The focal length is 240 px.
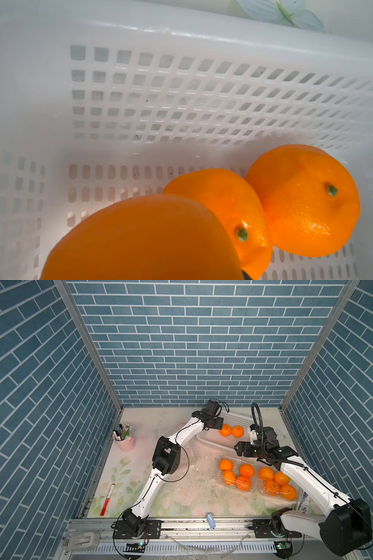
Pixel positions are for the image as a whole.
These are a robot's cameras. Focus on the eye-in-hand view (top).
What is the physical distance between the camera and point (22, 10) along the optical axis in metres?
0.081

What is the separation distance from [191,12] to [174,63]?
0.87 inches

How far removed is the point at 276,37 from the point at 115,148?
11.7 centimetres

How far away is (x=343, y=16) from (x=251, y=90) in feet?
0.885

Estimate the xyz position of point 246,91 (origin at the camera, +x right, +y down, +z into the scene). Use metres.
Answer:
(0.033, -0.026, 0.147)

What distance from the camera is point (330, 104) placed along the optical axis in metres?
0.176

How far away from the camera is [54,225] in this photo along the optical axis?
0.151 metres

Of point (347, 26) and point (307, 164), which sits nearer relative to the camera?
point (307, 164)

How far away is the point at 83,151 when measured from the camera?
16.5 centimetres

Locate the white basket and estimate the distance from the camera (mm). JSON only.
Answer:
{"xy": [178, 28], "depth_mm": 103}

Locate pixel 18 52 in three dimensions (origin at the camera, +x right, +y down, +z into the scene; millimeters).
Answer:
(-71, -35, 90)

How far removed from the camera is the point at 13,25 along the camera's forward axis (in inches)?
3.22

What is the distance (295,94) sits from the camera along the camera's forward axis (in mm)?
158

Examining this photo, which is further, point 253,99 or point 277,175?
point 277,175

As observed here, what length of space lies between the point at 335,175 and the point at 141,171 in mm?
134

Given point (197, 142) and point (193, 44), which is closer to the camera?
point (193, 44)

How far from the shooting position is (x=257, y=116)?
0.174 meters

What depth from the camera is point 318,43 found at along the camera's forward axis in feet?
0.443
